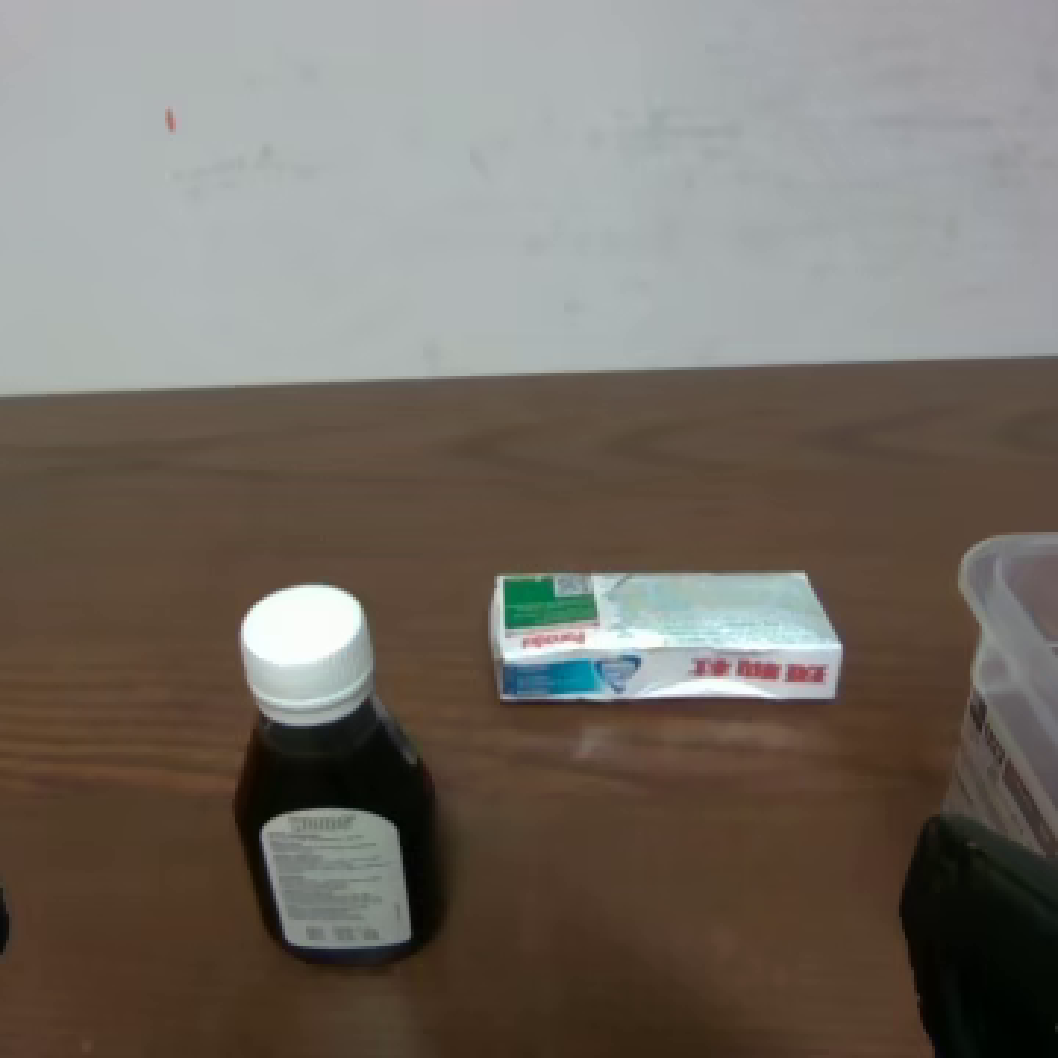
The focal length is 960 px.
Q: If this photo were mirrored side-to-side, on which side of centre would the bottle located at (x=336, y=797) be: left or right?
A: Right
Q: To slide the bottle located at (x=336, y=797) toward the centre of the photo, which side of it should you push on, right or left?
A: Left
